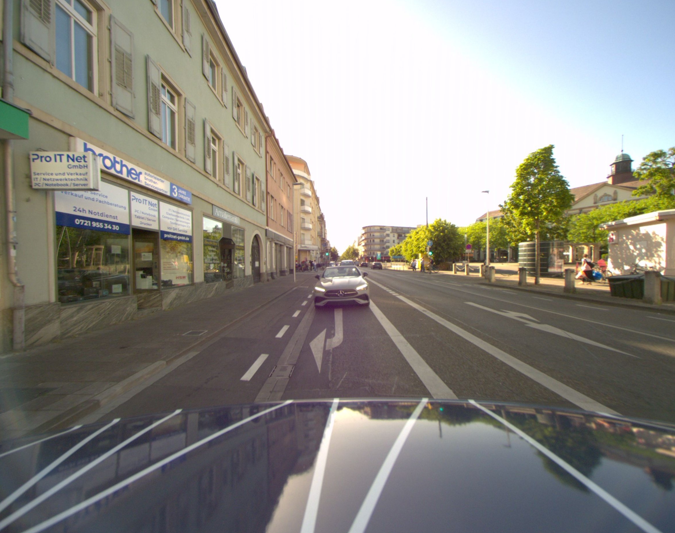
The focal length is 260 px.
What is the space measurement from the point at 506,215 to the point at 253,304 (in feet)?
87.9

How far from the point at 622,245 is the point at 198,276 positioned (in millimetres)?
26823

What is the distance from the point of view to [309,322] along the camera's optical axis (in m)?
7.44

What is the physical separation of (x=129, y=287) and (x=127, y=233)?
189cm

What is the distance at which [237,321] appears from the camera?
271 inches

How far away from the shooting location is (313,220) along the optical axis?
182ft

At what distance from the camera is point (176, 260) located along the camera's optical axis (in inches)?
358

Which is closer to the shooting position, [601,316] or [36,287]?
[36,287]

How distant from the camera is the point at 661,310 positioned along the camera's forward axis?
7530mm

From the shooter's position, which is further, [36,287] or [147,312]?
[147,312]

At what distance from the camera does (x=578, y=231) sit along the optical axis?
58.0 m

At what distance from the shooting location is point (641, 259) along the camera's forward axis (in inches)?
663

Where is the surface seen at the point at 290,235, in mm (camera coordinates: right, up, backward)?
(-5200, 3348, -28570)

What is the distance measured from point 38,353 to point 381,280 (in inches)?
651

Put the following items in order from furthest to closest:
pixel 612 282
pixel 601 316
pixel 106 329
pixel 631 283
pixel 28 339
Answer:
pixel 612 282 > pixel 631 283 > pixel 601 316 > pixel 106 329 > pixel 28 339

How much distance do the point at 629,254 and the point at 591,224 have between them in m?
52.4

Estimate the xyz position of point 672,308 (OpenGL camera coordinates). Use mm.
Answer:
(9821, -1214, -7724)

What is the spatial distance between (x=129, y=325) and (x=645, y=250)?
26448mm

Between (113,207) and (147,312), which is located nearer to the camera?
(113,207)

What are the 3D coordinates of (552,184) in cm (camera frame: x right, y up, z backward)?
(1077, 412, -1320)

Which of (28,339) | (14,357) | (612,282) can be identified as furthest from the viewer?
(612,282)

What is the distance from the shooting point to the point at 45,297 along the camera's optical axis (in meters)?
4.63

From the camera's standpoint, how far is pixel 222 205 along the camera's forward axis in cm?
1192
